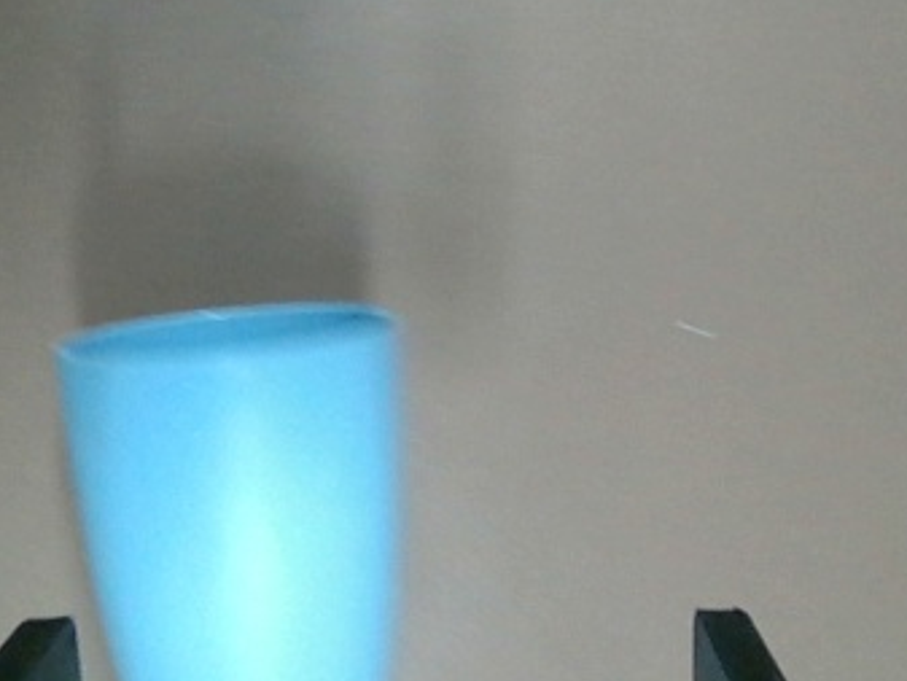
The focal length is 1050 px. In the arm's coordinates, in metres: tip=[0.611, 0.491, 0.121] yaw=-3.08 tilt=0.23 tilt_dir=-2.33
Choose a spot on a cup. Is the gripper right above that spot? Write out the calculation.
Cup: pixel (238, 547)
Where the gripper would land: (362, 554)
Gap right in the image ≈ -0.025 m
Gap up in the image ≈ 0.005 m
Image right, in the arm's axes = (cos(yaw), sin(yaw)) = (cos(-3.08), sin(-3.08)) = (-0.998, -0.062)
Image up, in the arm's axes = (-sin(yaw), cos(yaw)) = (0.062, -0.998)
Move = gap right × image right + gap up × image up = -0.025 × (-0.998, -0.062) + 0.005 × (0.062, -0.998) = (0.025, -0.003) m
Goal = tip + move = (0.611, 0.491) + (0.025, -0.003) = (0.636, 0.488) m
Length of the move = √(0.025² + (-0.003)²) = 0.025 m
Lined up (within 0.02 m)? 0.025 ≥ 0.02, so no
